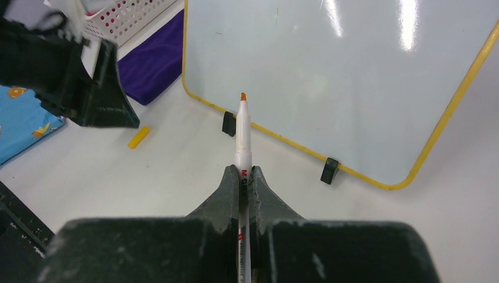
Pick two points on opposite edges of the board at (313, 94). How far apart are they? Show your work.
Real size ≈ 34.3 cm
Opposite edges: (189, 94), (463, 94)
Size in the image = 463 − 189 = 274 px
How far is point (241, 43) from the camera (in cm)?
32.4
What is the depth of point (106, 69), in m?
0.28
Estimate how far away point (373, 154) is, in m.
0.27
